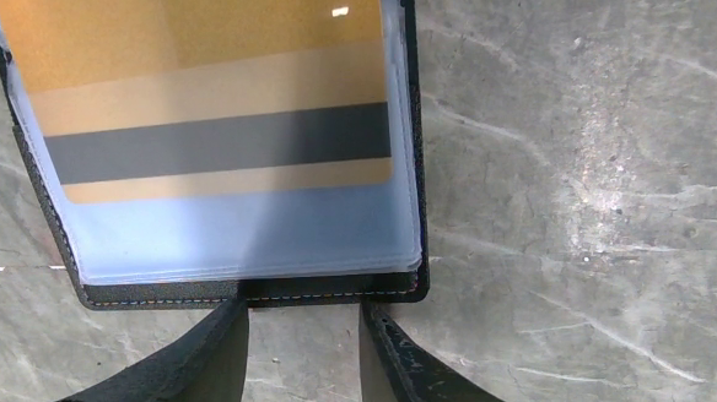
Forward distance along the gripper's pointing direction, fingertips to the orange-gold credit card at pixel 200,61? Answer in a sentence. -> Along where the gripper points, the separation between its tips and the orange-gold credit card at pixel 200,61 is 0.027 metres.
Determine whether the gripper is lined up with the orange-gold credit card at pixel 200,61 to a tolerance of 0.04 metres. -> No
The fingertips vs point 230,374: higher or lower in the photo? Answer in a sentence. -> The fingertips are higher in the photo.
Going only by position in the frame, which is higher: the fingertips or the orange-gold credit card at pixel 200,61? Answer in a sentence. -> The orange-gold credit card at pixel 200,61 is higher in the frame.
